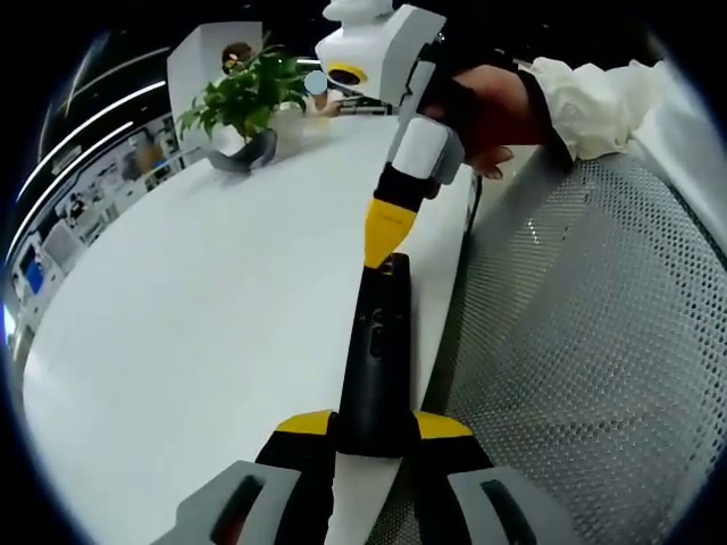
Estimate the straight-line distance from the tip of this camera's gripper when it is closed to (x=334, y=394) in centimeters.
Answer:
2.5

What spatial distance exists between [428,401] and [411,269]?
11.0 centimetres

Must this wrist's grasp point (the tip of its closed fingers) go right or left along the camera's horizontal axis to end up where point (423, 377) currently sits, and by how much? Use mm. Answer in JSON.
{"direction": "right", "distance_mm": 31}

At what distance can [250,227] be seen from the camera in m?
0.26

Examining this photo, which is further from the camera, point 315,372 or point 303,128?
point 303,128

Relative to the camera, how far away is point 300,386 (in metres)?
0.13

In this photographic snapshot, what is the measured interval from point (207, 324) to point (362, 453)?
15.9 cm

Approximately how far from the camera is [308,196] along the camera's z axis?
0.31 meters

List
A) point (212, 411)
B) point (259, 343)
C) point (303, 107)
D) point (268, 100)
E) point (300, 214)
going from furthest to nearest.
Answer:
point (303, 107)
point (268, 100)
point (300, 214)
point (259, 343)
point (212, 411)

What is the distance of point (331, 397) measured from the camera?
5.11 inches

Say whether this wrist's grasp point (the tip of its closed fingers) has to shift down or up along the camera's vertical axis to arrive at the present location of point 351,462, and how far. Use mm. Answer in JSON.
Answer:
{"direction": "down", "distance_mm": 39}

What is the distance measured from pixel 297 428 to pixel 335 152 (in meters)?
0.55

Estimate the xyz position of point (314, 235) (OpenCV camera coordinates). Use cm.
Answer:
(-6.5, -6.0, 24.2)

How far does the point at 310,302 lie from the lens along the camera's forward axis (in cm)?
17.9

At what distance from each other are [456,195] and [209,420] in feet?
1.21

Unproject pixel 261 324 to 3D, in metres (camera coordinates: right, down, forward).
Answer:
(-0.086, 0.024, 0.166)

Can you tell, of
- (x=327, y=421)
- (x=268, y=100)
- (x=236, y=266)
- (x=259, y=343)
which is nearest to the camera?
(x=327, y=421)

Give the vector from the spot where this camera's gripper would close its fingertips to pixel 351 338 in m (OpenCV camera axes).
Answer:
(-0.013, -0.022, 0.019)

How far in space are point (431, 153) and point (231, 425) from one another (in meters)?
0.20

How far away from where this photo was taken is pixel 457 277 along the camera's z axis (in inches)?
8.37

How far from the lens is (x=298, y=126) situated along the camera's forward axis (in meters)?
0.49

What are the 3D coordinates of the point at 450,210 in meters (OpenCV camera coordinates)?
(0.092, -0.102, 0.277)

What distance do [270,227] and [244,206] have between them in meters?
0.11

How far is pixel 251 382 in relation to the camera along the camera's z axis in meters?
0.13

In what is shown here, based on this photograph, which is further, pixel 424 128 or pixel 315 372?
pixel 315 372

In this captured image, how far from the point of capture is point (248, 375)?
0.450ft
